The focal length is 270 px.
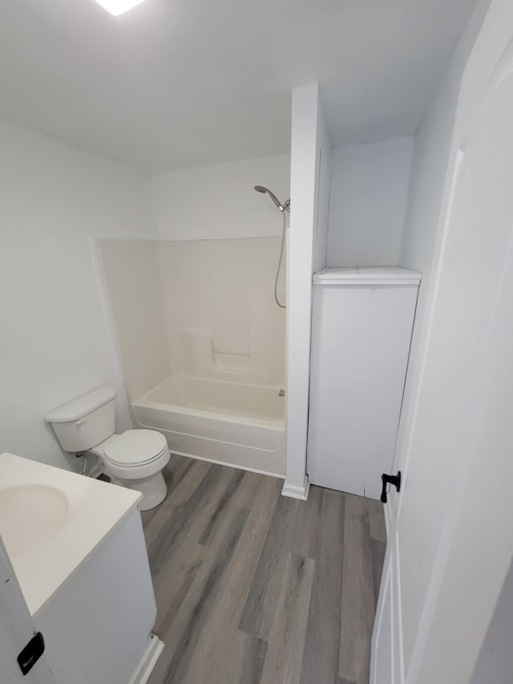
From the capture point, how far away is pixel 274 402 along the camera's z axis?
101 inches

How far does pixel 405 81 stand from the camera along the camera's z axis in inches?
47.3

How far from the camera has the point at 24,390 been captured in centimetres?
153

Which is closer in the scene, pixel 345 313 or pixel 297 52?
pixel 297 52

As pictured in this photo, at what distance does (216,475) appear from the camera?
2.03 m

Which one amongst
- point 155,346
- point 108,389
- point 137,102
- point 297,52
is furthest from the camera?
point 155,346

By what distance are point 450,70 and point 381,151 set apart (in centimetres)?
78

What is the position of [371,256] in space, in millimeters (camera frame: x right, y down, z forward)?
(872, -650, 2031)

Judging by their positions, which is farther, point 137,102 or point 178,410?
point 178,410

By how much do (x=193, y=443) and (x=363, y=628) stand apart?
4.77 ft

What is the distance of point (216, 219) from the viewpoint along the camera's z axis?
7.70 feet

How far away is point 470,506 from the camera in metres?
0.29

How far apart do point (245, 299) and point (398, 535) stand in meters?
2.01

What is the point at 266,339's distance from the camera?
250cm

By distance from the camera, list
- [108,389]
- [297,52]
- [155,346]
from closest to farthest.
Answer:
[297,52] → [108,389] → [155,346]

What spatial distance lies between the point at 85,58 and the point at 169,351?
2171 mm

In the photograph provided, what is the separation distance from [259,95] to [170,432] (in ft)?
7.42

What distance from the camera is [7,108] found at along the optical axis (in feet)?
4.25

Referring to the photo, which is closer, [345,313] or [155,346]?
[345,313]

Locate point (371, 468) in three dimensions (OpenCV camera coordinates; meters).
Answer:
(0.74, 0.82, 1.73)

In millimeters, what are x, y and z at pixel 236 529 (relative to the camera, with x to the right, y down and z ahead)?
(-118, 1124, 1606)

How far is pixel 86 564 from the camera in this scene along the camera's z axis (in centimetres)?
79

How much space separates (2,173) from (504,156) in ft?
6.67
